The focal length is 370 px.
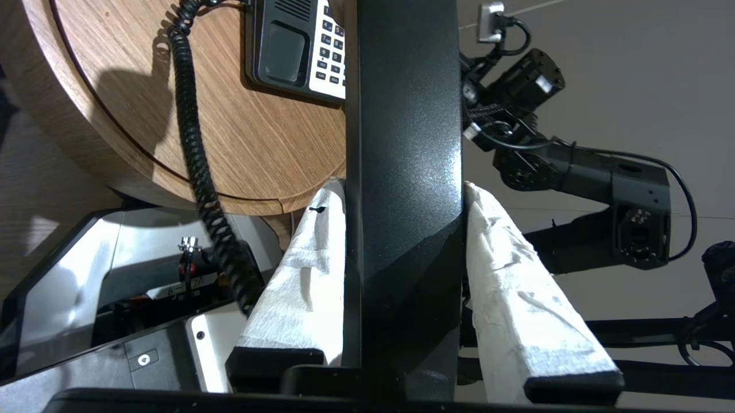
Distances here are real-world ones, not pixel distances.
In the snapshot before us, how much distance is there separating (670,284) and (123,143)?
1012 mm

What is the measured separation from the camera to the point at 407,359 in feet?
0.323

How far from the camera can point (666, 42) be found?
0.761 m

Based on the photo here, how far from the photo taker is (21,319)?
0.503m

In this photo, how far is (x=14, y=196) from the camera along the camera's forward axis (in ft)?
2.376

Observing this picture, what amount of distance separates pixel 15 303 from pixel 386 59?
0.658 meters

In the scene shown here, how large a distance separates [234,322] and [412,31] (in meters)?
0.475

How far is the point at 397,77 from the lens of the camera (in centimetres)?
10.1

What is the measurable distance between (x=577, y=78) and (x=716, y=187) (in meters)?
0.346

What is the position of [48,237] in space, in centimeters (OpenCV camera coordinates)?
(-67.1, 4.9, 77.1)

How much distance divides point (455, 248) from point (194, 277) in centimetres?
69.7

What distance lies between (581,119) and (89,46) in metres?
0.889

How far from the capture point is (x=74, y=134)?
313mm

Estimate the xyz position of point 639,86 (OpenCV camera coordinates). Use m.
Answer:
(0.551, -0.263, 0.784)

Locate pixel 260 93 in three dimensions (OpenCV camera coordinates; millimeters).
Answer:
(-124, -132, 416)

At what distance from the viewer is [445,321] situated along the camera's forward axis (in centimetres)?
10.0

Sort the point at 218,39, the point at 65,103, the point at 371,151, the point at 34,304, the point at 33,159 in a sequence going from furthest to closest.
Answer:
the point at 33,159 > the point at 34,304 > the point at 218,39 > the point at 65,103 > the point at 371,151

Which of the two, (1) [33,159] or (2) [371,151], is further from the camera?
(1) [33,159]

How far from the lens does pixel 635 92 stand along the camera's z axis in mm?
788

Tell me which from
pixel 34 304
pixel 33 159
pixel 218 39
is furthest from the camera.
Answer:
pixel 33 159

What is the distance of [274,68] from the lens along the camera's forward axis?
0.394 metres

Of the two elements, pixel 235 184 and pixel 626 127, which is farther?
pixel 626 127

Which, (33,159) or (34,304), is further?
(33,159)
